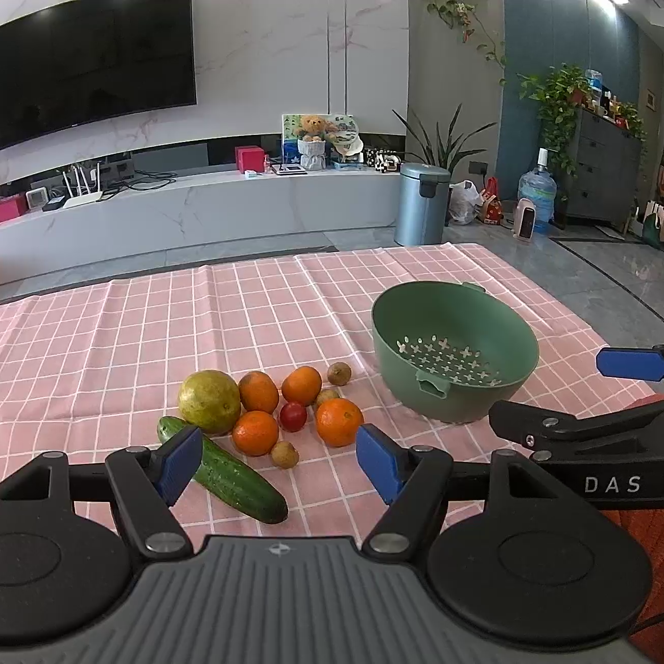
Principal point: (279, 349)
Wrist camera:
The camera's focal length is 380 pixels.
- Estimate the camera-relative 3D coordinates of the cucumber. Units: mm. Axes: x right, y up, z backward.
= -44, -110, -293
